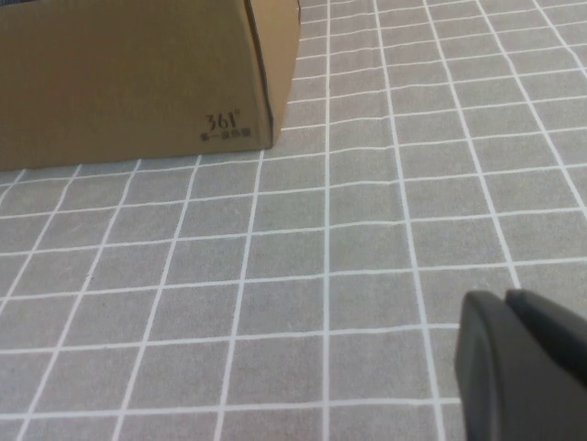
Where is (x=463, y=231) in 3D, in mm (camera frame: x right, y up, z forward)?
(101, -2, 315)

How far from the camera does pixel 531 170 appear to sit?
344mm

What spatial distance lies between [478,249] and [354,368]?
0.329 feet

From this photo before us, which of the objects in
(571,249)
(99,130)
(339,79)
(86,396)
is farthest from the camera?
(339,79)

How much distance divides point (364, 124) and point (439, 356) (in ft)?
0.678

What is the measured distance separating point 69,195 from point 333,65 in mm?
248

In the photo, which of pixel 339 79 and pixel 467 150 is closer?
pixel 467 150

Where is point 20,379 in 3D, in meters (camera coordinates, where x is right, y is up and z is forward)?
(-0.136, -0.078, 0.285)

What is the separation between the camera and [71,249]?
0.356 metres

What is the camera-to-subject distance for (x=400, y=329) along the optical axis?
0.271m

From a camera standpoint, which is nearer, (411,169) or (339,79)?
(411,169)

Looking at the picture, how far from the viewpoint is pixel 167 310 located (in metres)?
0.305

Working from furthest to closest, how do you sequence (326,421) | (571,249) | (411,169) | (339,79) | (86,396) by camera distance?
(339,79), (411,169), (571,249), (86,396), (326,421)

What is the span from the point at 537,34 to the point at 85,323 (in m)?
0.424

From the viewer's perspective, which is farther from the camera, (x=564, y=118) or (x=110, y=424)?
(x=564, y=118)

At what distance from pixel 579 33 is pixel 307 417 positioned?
404 millimetres

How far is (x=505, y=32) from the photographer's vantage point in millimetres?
484

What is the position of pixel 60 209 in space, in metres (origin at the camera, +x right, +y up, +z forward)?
(-0.159, 0.013, 0.391)

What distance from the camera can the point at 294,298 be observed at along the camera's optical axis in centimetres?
29.6

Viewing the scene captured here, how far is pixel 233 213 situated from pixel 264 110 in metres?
0.079

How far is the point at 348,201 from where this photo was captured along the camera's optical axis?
0.348m

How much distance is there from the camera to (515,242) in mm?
302

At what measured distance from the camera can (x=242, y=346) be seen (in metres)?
0.278
